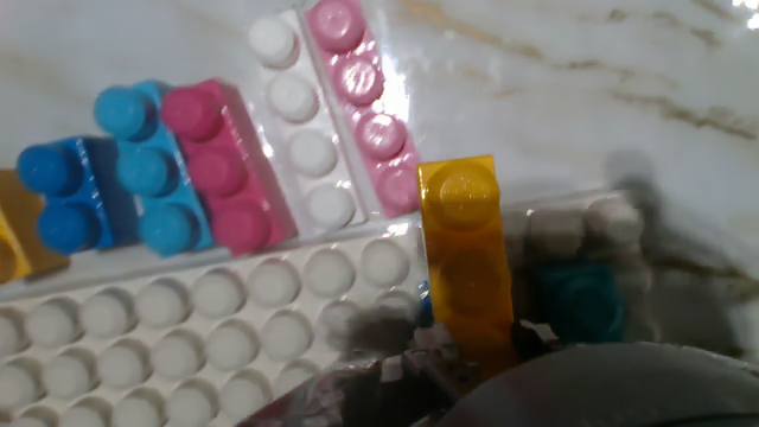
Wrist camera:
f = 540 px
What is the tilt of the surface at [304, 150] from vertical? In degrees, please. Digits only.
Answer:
82
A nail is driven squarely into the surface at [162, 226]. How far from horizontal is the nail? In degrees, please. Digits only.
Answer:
81
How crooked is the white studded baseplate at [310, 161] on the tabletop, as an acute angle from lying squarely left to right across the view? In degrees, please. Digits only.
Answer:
71
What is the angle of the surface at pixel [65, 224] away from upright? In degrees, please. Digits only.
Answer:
78
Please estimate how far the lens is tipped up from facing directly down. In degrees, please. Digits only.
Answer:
7
